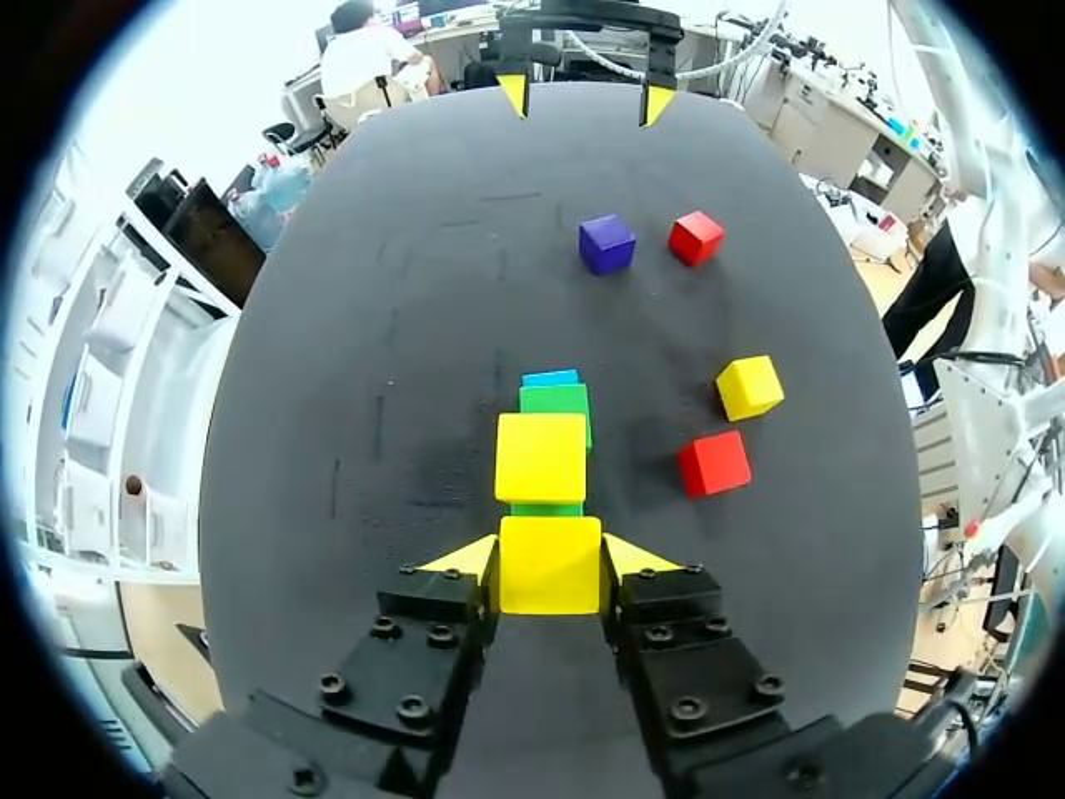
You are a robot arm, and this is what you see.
**59mm: is the stacked yellow cube wider than that?**
nope

**What is the depth value of the stacked yellow cube?**
roughly 123mm

